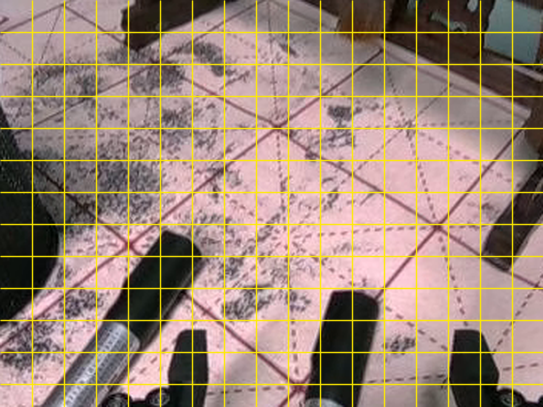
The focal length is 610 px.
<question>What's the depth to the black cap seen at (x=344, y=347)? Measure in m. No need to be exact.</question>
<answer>around 0.22 metres</answer>
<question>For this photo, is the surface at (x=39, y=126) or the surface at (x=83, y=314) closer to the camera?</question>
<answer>the surface at (x=83, y=314)</answer>
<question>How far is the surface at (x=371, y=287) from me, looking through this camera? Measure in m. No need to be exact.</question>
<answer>around 0.26 metres</answer>
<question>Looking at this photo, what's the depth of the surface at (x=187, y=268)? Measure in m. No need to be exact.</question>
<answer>around 0.25 metres</answer>
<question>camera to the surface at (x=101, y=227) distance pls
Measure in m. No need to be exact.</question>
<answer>around 0.28 metres</answer>
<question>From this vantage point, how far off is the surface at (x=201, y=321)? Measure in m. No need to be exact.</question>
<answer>around 0.25 metres</answer>
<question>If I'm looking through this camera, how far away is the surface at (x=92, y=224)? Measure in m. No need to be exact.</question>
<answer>around 0.28 metres</answer>
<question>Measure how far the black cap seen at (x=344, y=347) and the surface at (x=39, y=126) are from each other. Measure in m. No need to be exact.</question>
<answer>around 0.20 metres</answer>
